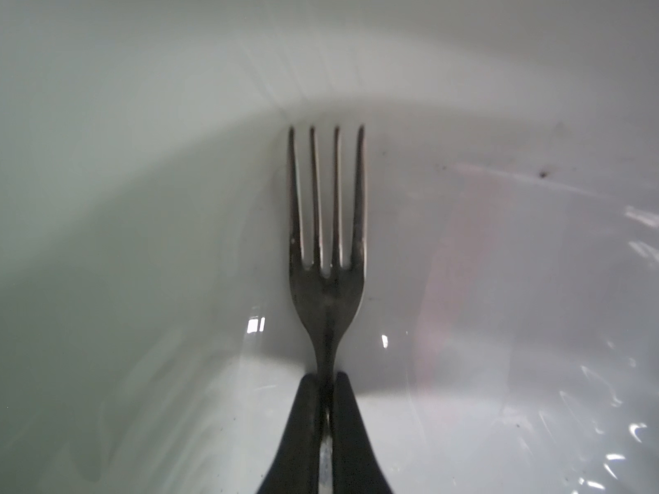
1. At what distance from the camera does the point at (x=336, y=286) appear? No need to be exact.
Maybe 82 mm.
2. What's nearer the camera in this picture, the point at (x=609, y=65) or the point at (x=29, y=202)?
I'd say the point at (x=609, y=65).
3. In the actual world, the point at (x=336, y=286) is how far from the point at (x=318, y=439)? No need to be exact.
Estimated: 40 mm.
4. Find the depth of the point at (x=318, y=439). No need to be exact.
Depth: 79 mm.
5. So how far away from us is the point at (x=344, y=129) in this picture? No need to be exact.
70 mm.
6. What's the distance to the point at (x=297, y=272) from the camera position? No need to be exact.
Roughly 82 mm.
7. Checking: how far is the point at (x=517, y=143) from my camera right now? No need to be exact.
Its depth is about 66 mm.
